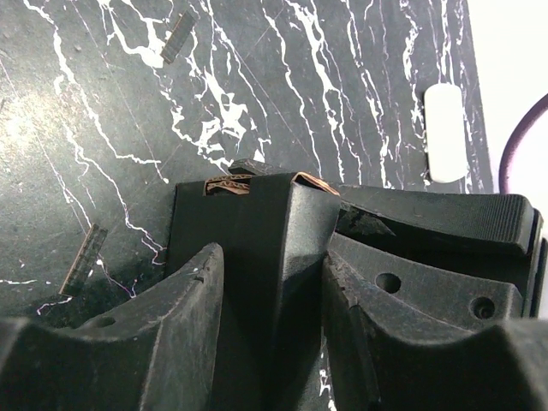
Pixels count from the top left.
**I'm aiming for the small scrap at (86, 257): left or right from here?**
left

